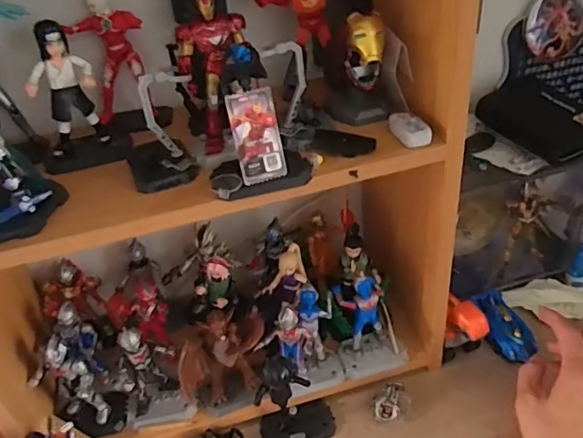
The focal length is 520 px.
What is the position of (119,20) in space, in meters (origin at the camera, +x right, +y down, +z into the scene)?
(-0.135, -0.156, 0.411)

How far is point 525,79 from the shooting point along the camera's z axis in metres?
0.56

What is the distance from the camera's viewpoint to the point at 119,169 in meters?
0.40

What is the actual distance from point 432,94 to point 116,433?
0.41 meters

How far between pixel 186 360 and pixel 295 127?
0.702ft

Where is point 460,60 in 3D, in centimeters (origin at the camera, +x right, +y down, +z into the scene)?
(10.9, -10.2, 33.9)

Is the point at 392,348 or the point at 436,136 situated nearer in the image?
the point at 436,136

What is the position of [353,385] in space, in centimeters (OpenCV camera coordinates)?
(5.9, 15.9, 50.2)

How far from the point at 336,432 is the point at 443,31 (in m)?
0.35

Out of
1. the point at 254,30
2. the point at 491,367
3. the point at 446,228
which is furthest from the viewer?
the point at 491,367

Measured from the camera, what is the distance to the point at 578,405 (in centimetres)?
41.2

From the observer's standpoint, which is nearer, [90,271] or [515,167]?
[515,167]

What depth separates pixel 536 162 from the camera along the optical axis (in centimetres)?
49.5

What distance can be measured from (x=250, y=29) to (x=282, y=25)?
3.5 centimetres

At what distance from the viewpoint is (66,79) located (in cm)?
38.3

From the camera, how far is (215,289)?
0.50 m

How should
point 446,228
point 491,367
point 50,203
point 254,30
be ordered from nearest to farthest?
point 50,203
point 446,228
point 254,30
point 491,367

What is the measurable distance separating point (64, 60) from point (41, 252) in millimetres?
144

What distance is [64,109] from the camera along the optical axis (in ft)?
1.30

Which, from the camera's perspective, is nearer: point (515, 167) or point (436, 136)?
point (436, 136)

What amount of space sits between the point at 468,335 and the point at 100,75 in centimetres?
40.2

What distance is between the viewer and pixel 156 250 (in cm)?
54.9

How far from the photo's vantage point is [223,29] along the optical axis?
0.35 meters
